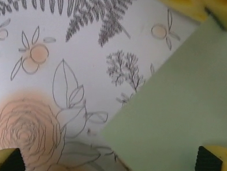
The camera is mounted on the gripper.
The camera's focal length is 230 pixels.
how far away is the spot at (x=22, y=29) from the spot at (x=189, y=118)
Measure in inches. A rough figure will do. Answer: ~4 inches
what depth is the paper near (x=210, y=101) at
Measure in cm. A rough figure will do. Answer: ~12 centimetres
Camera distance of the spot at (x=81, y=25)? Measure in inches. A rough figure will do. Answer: ~5 inches
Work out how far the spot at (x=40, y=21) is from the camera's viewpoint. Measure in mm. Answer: ~125 millimetres
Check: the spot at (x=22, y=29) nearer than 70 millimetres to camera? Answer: No
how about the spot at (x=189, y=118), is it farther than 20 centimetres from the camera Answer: No
